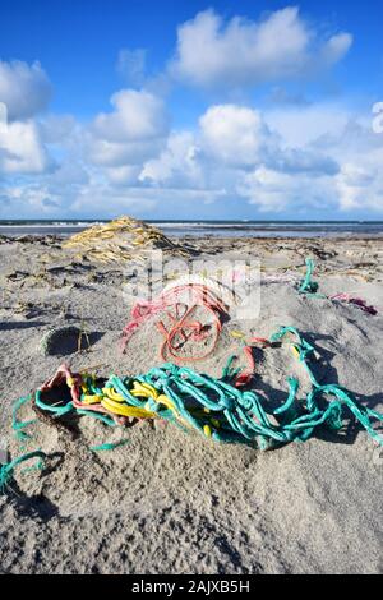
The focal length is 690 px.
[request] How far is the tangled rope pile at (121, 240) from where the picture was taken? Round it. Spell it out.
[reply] four hundred eighty-two centimetres
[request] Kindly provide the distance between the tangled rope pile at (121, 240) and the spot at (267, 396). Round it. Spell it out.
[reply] two hundred eighty-three centimetres
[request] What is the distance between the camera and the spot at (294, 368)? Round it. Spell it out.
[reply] two hundred twenty-six centimetres
